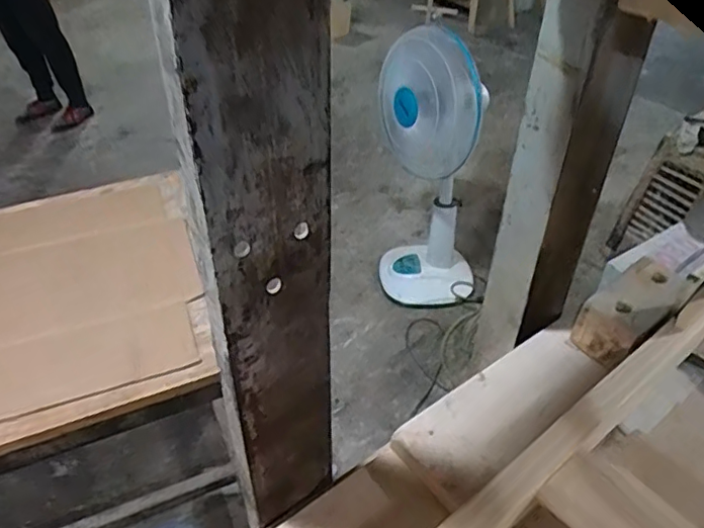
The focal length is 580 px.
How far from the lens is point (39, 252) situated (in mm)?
1102

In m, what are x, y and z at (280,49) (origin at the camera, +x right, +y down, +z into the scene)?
(-0.042, -0.126, 0.339)

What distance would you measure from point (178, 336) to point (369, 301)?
123.6 centimetres

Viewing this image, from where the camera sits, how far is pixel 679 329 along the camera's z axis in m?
0.667

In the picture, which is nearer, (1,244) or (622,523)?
(622,523)

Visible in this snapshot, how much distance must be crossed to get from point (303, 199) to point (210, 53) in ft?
0.425

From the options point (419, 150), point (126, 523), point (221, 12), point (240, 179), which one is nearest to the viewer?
point (221, 12)

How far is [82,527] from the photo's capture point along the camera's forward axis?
4.555ft

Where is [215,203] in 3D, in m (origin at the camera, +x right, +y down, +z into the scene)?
(-0.087, -0.039, 0.373)

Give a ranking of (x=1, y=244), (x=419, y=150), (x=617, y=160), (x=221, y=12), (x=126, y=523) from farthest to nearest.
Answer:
(x=617, y=160) → (x=419, y=150) → (x=126, y=523) → (x=1, y=244) → (x=221, y=12)

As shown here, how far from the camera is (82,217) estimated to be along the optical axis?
43.37 inches

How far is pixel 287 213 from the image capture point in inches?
16.34

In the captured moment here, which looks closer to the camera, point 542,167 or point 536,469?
point 536,469

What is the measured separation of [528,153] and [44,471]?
154.7cm

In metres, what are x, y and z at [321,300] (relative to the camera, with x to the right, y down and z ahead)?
(-0.026, 0.031, 0.490)

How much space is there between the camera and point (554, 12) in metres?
0.556

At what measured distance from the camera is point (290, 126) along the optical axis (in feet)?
1.225

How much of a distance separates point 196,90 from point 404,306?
1.785 m

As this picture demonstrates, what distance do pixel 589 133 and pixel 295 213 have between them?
411 mm

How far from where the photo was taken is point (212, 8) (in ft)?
1.000

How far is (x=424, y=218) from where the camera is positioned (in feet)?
8.062

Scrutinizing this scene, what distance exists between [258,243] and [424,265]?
174.6cm

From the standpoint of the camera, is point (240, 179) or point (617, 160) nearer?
point (240, 179)
